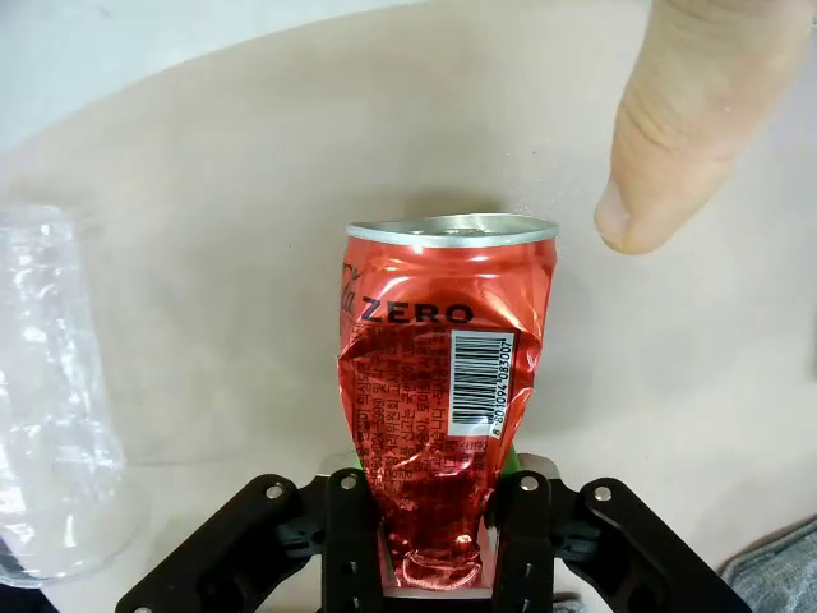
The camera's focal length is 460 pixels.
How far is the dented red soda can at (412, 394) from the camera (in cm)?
10.1
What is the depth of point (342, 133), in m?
0.13
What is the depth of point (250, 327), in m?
0.15
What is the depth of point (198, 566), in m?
0.08
